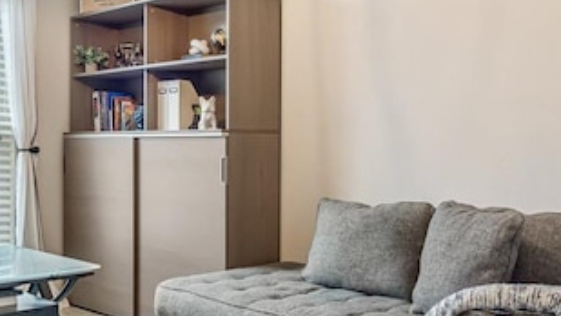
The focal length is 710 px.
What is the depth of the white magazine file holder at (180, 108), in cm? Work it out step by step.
Opposite edges: (177, 79), (177, 131)
True size ≈ 31.5 cm
Size in pixels = 131 - 79 = 52 px
Depth = focal length * true size / size in pixels = 710 * 31.5 / 52 = 430.1 cm
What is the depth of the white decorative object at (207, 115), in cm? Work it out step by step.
Opposite edges: (207, 96), (207, 131)
True size ≈ 19.7 cm
Size in pixels = 131 - 96 = 35 px
Depth = focal length * true size / size in pixels = 710 * 19.7 / 35 = 399.6 cm
